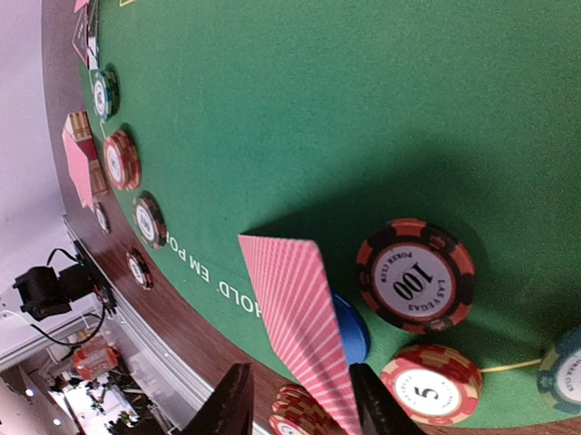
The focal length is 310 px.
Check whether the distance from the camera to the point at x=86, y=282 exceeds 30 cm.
Yes
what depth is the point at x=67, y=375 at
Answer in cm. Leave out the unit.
65.1
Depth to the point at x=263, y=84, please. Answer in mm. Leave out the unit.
105
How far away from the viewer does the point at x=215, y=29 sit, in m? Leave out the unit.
0.110
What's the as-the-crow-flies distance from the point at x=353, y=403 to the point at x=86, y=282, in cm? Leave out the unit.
54.8
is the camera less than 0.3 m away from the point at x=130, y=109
Yes
